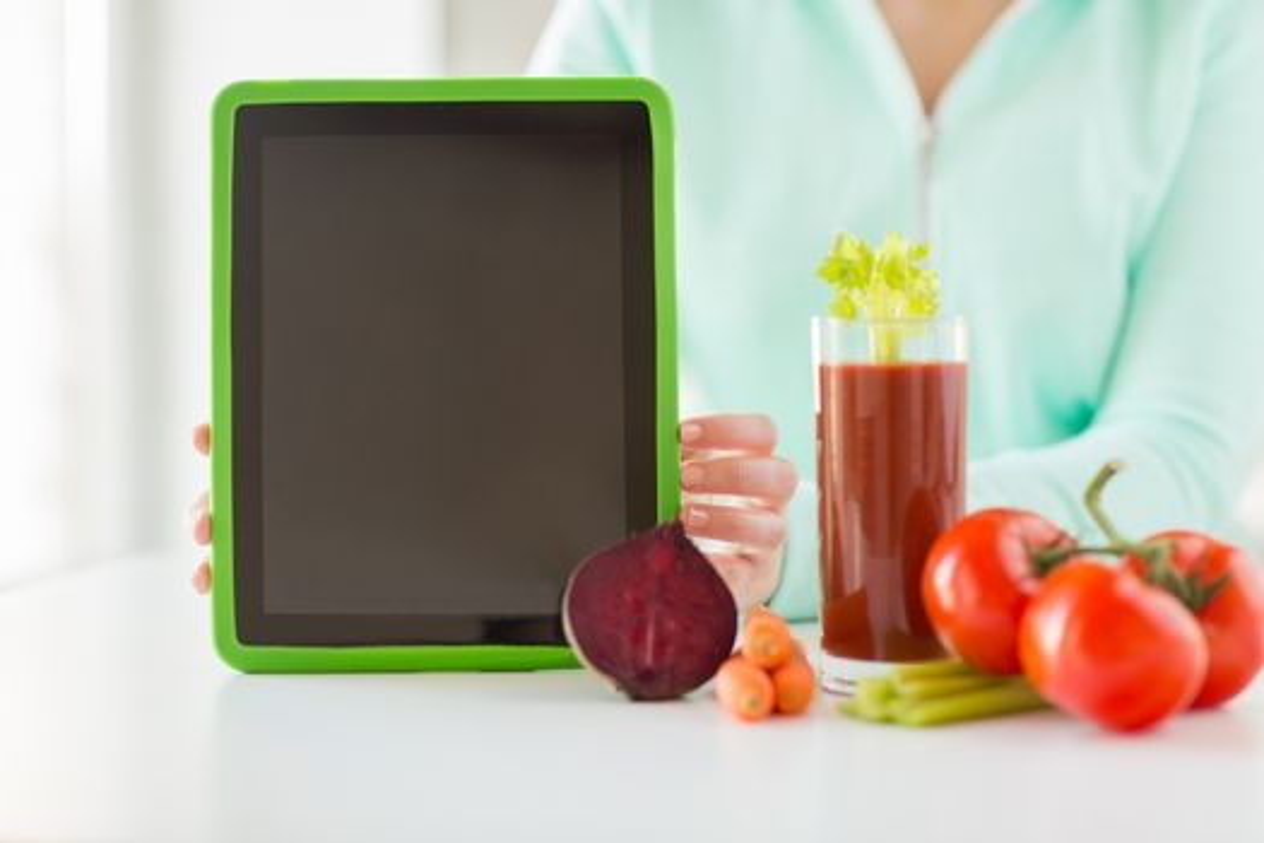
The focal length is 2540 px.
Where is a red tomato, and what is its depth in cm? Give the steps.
Position in the image: (1111, 646)
Endpoints: (1029, 605), (1197, 690)
Size in the image = sqrt((1197 - 1029)**2 + (690 - 605)**2) = 188 px
Actual size ~ 7.0 cm
Depth = focal length * actual size / size in the image = 2540 * 7.0 / 188 = 94.6 cm
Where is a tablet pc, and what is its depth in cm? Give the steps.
Position in the image: (434, 364)
Endpoints: (367, 668), (492, 80)
Size in the image = sqrt((492 - 367)**2 + (668 - 80)**2) = 601 px
Actual size ~ 25.8 cm
Depth = focal length * actual size / size in the image = 2540 * 25.8 / 601 = 109.0 cm
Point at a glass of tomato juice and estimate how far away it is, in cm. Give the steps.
Position in the image: (884, 482)
Endpoints: (851, 690), (899, 323)
Size in the image = sqrt((899 - 851)**2 + (690 - 323)**2) = 370 px
Actual size ~ 14.9 cm
Depth = focal length * actual size / size in the image = 2540 * 14.9 / 370 = 102.3 cm
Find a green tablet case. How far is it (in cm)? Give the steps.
Position in the image: (227, 352)
Endpoints: (304, 670), (501, 83)
Size in the image = sqrt((501 - 304)**2 + (670 - 83)**2) = 619 px
Actual size ~ 26.6 cm
Depth = focal length * actual size / size in the image = 2540 * 26.6 / 619 = 109.2 cm
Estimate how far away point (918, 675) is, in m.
1.004
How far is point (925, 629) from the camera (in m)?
1.029
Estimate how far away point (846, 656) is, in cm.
104.0
